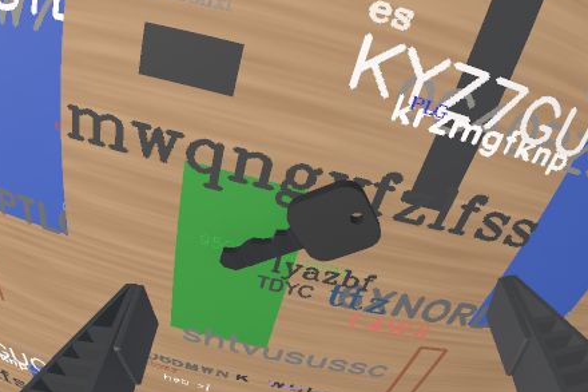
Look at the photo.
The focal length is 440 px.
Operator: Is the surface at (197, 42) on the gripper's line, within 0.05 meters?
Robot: No.
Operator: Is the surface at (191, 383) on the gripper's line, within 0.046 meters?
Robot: No.
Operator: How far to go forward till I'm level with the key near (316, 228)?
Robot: Approximately 0.028 meters.
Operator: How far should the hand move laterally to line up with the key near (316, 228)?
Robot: 0.001 meters to the left.
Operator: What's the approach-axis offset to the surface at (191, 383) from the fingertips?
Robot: Approximately 0.034 meters.
